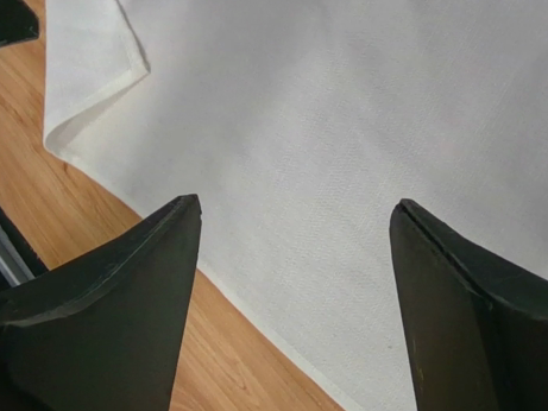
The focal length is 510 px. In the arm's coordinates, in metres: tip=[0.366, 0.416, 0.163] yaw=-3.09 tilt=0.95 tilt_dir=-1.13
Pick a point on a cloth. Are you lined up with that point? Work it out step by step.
Cloth: pixel (492, 42)
Going straight down, the gripper lands at: (420, 171)
Gap right in the image ≈ 0.036 m
Gap up in the image ≈ 0.066 m
Image right, in the arm's axes = (cos(yaw), sin(yaw)) = (cos(-3.09), sin(-3.09)) = (-0.999, -0.052)
Image up, in the arm's axes = (-sin(yaw), cos(yaw)) = (0.052, -0.999)
Move = gap right × image right + gap up × image up = 0.036 × (-0.999, -0.052) + 0.066 × (0.052, -0.999) = (-0.033, -0.068) m
Target = tip + move = (0.366, 0.416) + (-0.033, -0.068) = (0.333, 0.348) m
Distance to move = √((-0.033)² + (-0.068)²) = 0.076 m
Lined up (within 0.02 m)? 0.076 ≥ 0.02, so no
